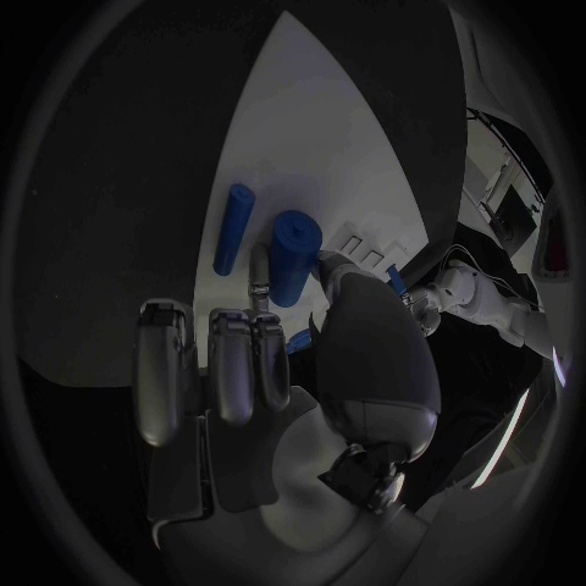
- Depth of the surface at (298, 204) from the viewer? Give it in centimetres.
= 9.6
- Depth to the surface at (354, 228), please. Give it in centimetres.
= 12.9
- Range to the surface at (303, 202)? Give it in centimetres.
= 9.5
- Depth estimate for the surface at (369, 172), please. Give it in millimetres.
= 90
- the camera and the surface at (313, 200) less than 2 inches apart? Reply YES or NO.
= NO
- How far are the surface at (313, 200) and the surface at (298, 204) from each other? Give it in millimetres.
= 10
